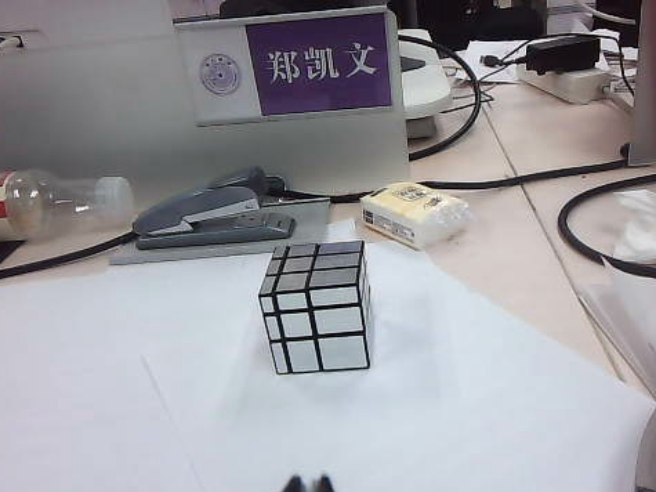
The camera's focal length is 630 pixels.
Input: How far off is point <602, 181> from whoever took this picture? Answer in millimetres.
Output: Looking through the camera, point <602, 181> is about 565 millimeters away.
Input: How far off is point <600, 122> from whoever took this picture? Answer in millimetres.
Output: Looking through the camera, point <600, 122> is about 704 millimeters away.
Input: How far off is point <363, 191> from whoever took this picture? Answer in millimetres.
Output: Looking through the camera, point <363, 191> is about 612 millimeters away.
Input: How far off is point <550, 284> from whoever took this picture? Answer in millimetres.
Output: Looking through the camera, point <550, 284> is about 426 millimeters away.
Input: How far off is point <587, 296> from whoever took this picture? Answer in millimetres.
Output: Looking through the camera, point <587, 296> is about 407 millimeters away.
